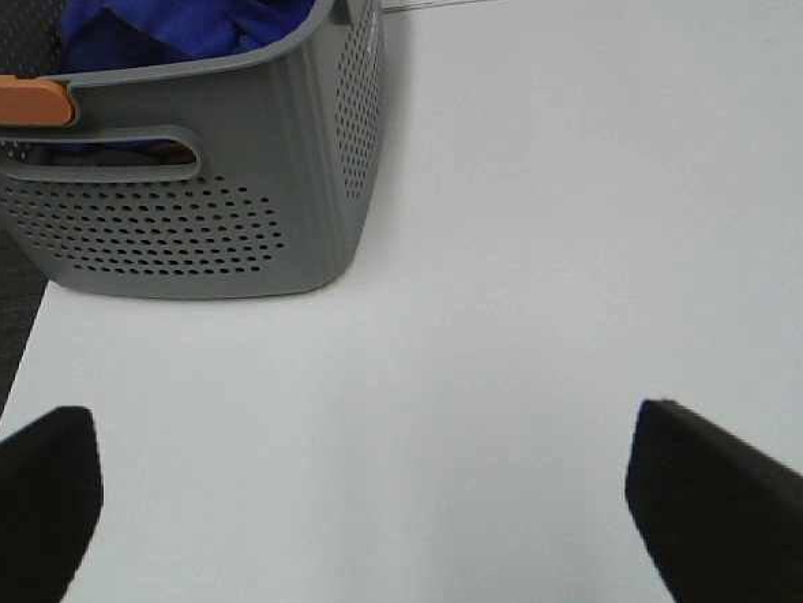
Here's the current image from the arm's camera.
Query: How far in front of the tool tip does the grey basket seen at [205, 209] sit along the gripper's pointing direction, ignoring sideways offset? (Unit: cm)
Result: 27.4
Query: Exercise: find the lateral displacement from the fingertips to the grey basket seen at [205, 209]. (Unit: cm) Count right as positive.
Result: -8.7
